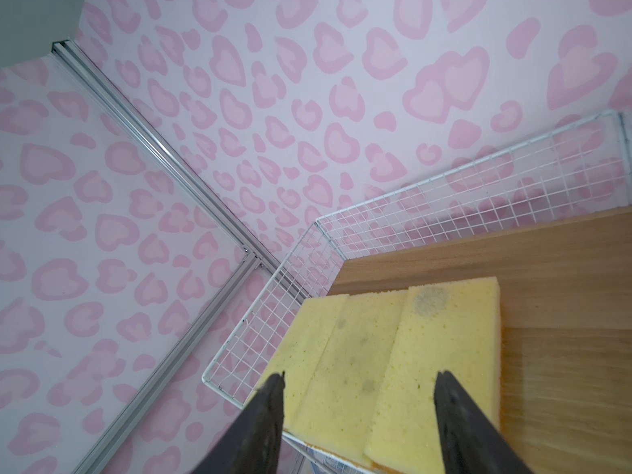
how far to the top tier at x=601, y=325 from the fingertips
Tell me briefly. -> Straight-line range from the fingertips to the top tier at x=601, y=325: 14.7cm.
